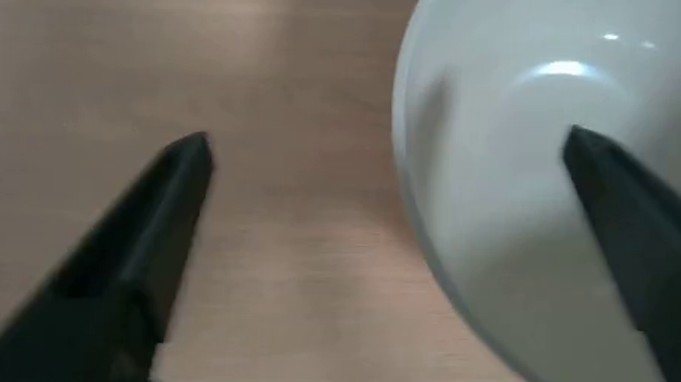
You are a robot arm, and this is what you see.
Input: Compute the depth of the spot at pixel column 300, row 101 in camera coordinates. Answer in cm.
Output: The spot at pixel column 300, row 101 sits about 17.8 centimetres away.
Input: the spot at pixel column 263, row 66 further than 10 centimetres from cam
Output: Yes
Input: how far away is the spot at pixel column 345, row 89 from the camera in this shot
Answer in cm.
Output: 17.9 centimetres.
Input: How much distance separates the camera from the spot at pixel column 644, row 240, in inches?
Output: The depth is 3.5 inches.
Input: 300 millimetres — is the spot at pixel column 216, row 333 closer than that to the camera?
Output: Yes
